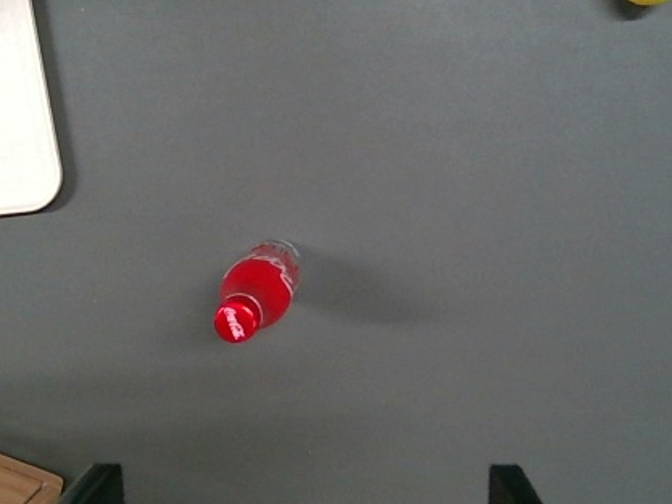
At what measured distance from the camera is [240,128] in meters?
0.547

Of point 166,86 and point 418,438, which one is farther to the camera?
point 418,438

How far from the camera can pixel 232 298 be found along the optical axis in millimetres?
406

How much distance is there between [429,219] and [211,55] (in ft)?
0.780

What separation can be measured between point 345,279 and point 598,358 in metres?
0.247

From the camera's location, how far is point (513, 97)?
1.762 feet

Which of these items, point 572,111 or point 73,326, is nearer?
point 572,111

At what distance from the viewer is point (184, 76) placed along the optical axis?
543 mm

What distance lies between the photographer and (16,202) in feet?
1.852

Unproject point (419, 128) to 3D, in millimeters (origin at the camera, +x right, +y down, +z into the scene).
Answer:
(73, -108, 544)

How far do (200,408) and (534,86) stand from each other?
423mm

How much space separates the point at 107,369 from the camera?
1.930 feet

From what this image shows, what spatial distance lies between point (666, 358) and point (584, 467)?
13.0cm

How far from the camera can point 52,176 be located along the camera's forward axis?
560 mm

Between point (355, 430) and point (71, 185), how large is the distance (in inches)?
13.64

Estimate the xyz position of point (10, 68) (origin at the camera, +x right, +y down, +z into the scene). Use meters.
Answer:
(-0.286, -0.162, 0.546)

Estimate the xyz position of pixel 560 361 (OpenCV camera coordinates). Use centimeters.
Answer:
(20.9, 10.2, 57.5)

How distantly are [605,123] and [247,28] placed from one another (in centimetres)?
31.9

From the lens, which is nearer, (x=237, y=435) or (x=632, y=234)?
(x=632, y=234)

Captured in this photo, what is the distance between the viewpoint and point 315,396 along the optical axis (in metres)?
0.586

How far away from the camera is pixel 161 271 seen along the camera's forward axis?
0.571 meters
